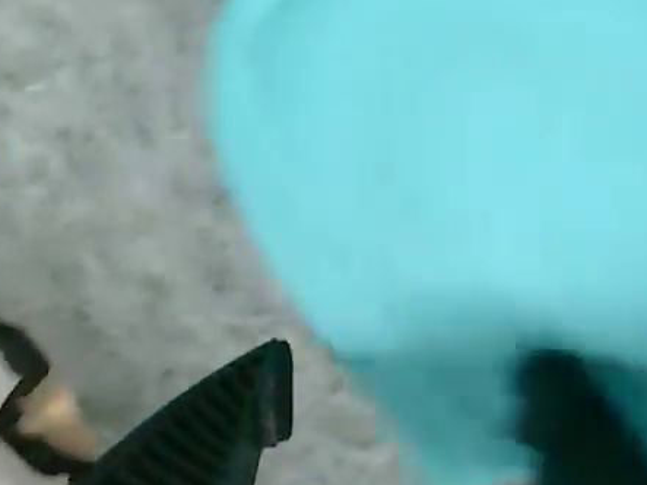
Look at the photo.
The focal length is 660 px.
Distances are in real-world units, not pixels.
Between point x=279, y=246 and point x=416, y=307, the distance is 1.1 inches.
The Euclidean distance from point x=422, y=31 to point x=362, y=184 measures 1.1 inches.
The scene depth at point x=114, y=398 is 6.5 inches.
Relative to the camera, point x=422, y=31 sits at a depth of 3.7 inches.
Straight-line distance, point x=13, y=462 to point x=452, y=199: 5.4 inches.
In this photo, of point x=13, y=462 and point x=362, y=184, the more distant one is point x=13, y=462.
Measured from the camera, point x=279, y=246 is 4.9 inches away.
